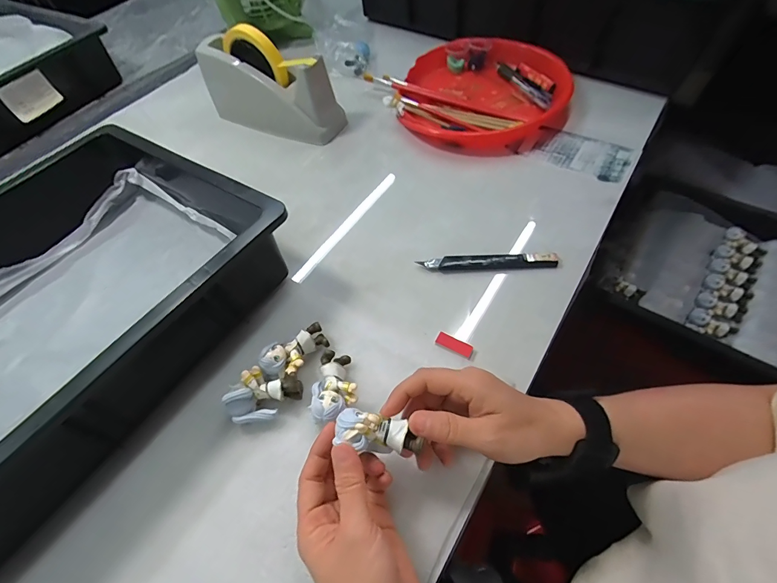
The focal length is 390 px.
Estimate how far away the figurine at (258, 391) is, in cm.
33.2
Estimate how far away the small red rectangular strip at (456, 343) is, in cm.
35.9
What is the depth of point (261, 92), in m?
0.527
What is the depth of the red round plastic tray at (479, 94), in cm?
56.8
